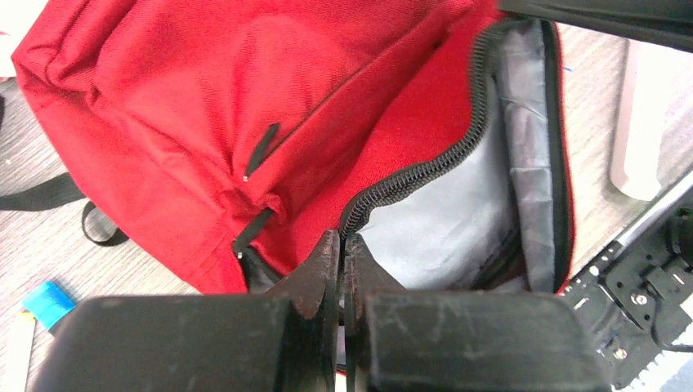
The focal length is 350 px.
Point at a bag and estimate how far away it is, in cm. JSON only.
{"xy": [258, 122], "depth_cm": 27.3}
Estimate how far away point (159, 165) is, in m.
0.277
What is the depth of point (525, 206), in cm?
27.3
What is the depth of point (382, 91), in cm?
27.5
